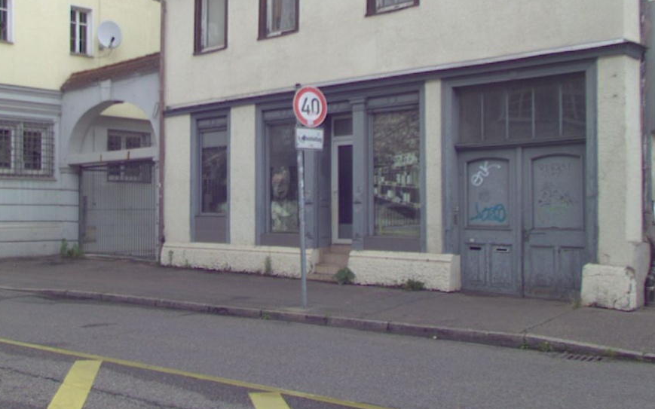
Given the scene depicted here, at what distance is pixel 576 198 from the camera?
11975mm

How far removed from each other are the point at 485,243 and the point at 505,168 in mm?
1226

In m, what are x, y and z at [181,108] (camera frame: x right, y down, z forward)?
(-3.32, -2.13, 16.76)

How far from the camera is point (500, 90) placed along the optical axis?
12.7 meters

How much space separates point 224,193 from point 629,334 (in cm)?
913

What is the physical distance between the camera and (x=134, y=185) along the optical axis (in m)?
22.2

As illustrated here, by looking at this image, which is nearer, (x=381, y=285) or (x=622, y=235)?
(x=622, y=235)

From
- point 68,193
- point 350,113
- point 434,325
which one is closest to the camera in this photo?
point 434,325

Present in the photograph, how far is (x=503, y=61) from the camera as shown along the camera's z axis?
12.3 metres

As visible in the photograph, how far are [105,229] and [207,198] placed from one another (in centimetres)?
614

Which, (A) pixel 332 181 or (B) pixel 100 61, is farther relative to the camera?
(B) pixel 100 61

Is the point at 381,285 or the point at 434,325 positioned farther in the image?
the point at 381,285

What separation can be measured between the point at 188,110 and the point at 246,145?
6.36 ft

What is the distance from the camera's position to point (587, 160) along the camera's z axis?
11.8 m

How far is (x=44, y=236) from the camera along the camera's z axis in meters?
19.6

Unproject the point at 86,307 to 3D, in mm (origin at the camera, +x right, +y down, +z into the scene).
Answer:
(-3748, 1574, 11323)

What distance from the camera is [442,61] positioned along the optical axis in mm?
12958

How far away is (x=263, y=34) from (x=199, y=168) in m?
3.31

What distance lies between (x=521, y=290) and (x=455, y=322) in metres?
2.75

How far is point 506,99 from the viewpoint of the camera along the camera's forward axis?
14776 mm

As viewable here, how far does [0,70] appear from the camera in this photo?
60.8 feet

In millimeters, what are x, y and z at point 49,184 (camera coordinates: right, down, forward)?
(-7659, -519, 19871)

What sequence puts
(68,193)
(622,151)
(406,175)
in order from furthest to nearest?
(68,193) > (406,175) > (622,151)
